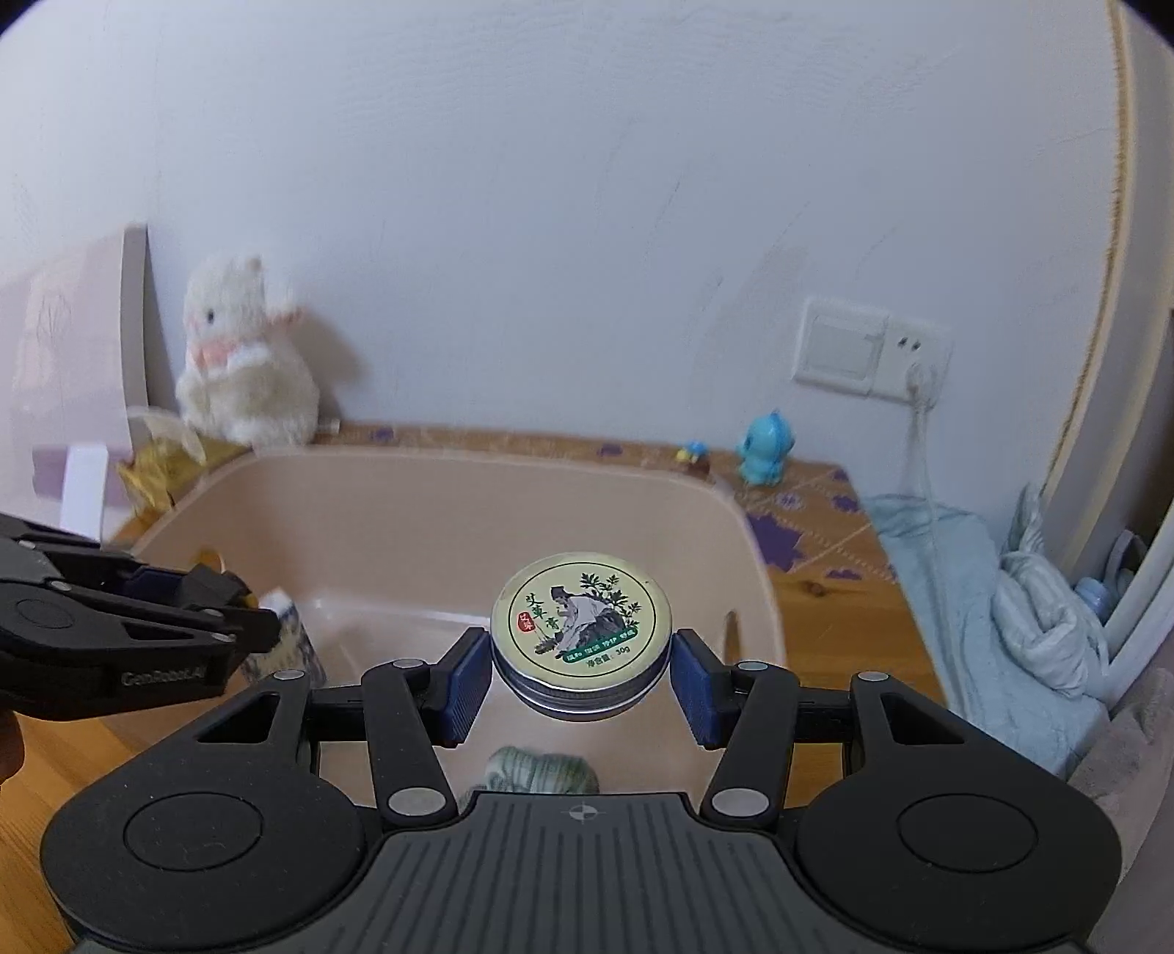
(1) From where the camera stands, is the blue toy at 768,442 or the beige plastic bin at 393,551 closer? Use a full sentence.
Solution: Measured from the camera, the closer of the blue toy at 768,442 and the beige plastic bin at 393,551 is the beige plastic bin.
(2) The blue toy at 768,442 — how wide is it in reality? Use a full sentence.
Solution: To grasp the blue toy at 768,442, the gripper must open about 4.3 cm.
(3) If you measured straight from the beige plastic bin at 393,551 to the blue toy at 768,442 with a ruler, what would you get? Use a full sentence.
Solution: The beige plastic bin at 393,551 and the blue toy at 768,442 sit about 34.0 cm from each other.
